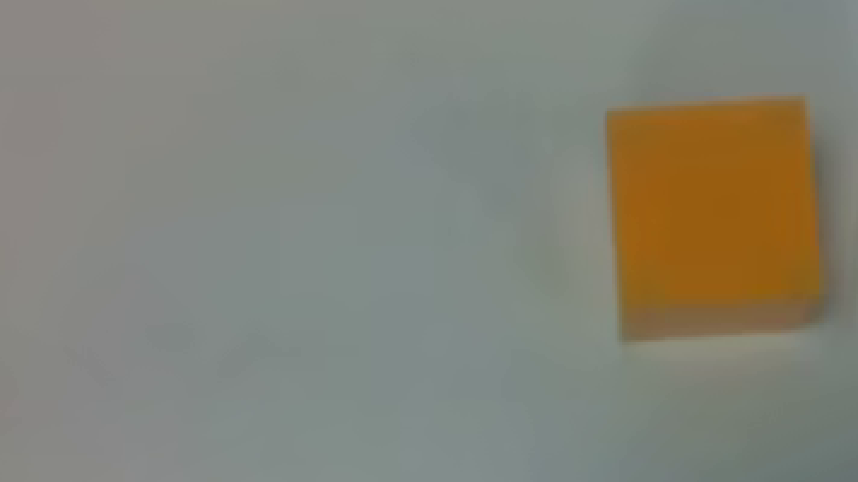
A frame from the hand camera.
The breadth of the plain orange cube near (719, 254) is about 1.6 inches.
The depth of the plain orange cube near (719, 254) is 11.4 inches.
